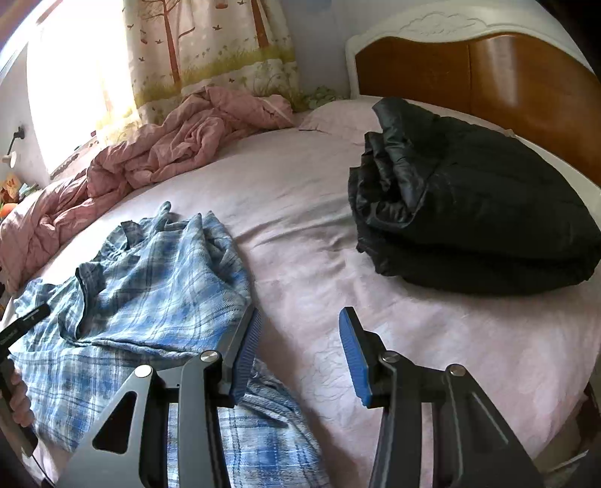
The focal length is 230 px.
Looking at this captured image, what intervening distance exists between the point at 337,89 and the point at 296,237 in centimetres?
129.6

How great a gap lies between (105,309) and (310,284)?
27.5 cm

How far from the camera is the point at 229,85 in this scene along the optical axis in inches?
35.08

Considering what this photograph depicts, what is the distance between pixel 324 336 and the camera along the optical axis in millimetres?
171

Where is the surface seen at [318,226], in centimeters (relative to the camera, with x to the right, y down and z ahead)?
(2.4, -3.2, 28.9)

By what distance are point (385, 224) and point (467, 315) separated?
10.3cm

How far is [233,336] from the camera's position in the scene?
0.089m

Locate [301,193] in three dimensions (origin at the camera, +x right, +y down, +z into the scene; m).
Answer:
(0.002, -0.095, 0.372)

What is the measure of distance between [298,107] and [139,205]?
926 millimetres

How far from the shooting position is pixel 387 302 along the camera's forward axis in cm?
18.1

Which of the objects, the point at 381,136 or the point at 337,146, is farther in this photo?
the point at 337,146

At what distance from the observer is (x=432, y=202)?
0.134 meters

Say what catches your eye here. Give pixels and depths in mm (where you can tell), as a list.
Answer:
- pink bed sheet [301, 225]: 294 mm
- folded black puffer jacket [470, 210]: 125 mm
- crumpled pink quilt [169, 150]: 620 mm
- blue-and-white plaid shirt [150, 285]: 253 mm
- curtain [210, 49]
- wooden headboard [488, 75]

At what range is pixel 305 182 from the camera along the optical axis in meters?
0.403

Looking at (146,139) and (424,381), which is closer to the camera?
(424,381)

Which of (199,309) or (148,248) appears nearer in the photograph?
(199,309)

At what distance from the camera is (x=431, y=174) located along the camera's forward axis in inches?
5.58

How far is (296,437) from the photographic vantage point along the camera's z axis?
0.327ft
